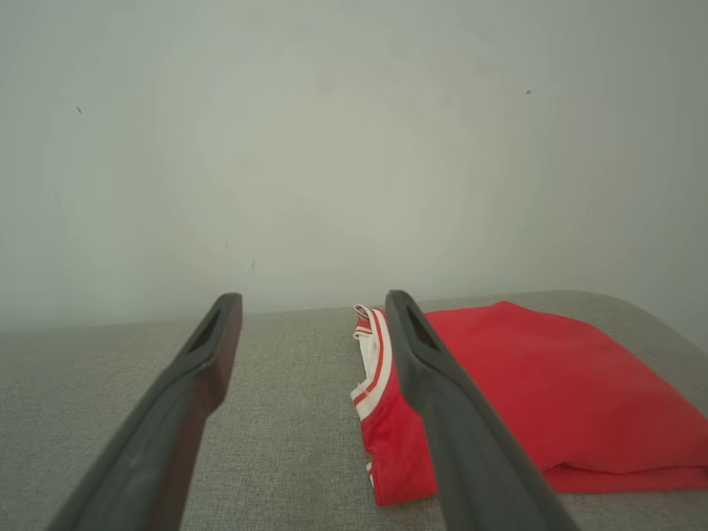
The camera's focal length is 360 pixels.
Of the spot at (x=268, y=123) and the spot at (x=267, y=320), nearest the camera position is the spot at (x=267, y=320).
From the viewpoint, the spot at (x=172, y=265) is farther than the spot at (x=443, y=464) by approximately 43.2 cm.
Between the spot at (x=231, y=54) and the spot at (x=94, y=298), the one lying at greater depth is the spot at (x=94, y=298).
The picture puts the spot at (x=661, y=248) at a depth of 52.1 cm.
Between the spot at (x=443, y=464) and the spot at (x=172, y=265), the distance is 51.5 cm.
